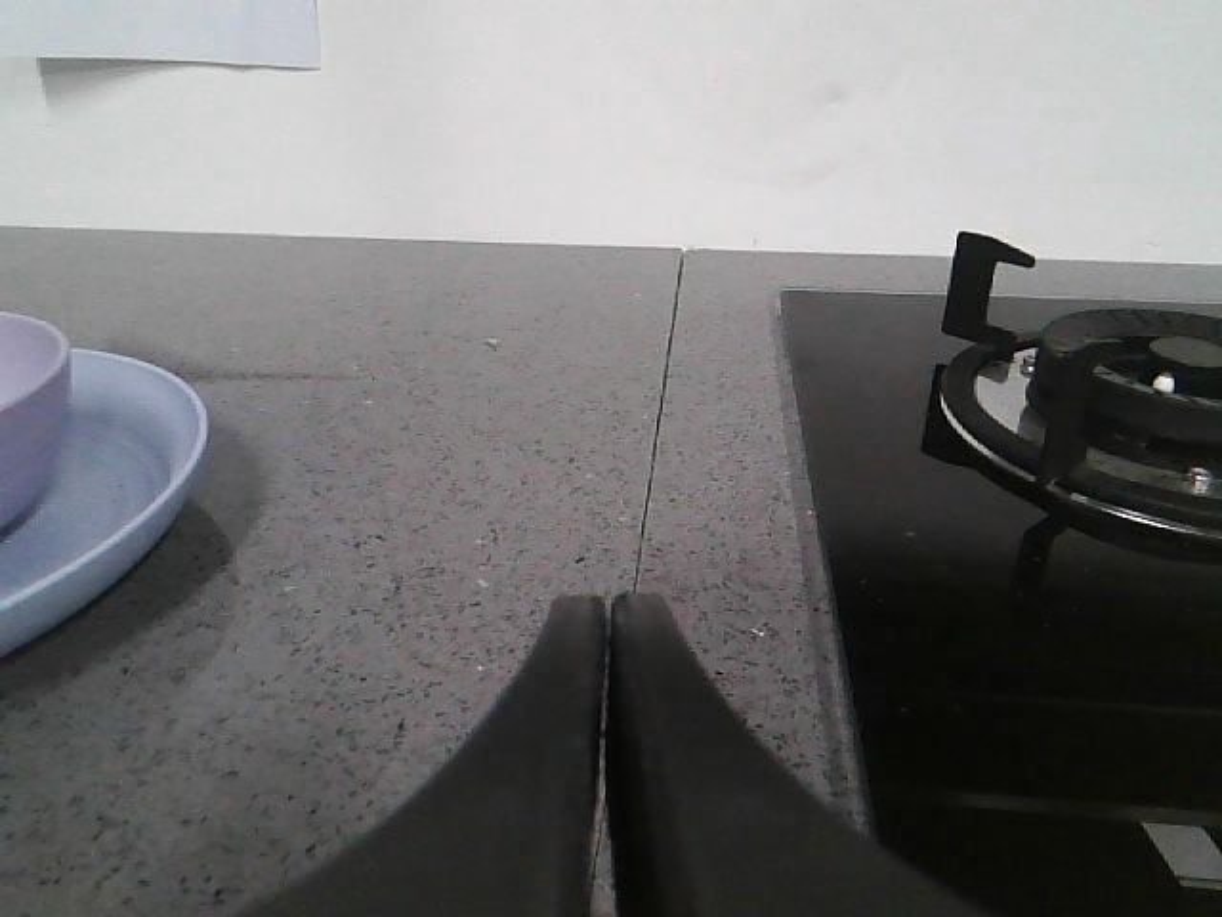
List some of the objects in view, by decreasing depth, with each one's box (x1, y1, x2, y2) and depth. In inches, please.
light blue plate: [0, 350, 208, 655]; 13.6 in
black gas stove: [783, 233, 1222, 915]; 13.0 in
lavender bowl: [0, 313, 71, 537]; 13.0 in

